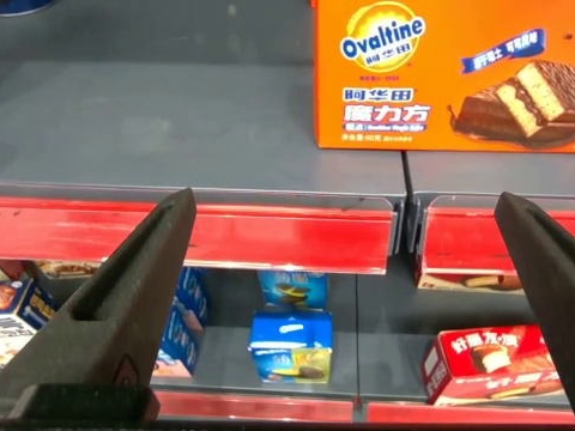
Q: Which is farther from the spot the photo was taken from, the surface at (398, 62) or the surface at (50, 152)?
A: The surface at (50, 152) is further away.
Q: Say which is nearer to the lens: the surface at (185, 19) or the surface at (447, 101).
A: The surface at (447, 101) is nearer the lens.
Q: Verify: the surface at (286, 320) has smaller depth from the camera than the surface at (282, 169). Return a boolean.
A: false
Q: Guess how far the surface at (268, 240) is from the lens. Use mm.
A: The surface at (268, 240) sits about 242 millimeters away.
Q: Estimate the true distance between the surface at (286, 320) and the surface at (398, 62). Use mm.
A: ~360 millimeters
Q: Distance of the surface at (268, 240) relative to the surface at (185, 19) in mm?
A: Best guess: 254 millimeters.
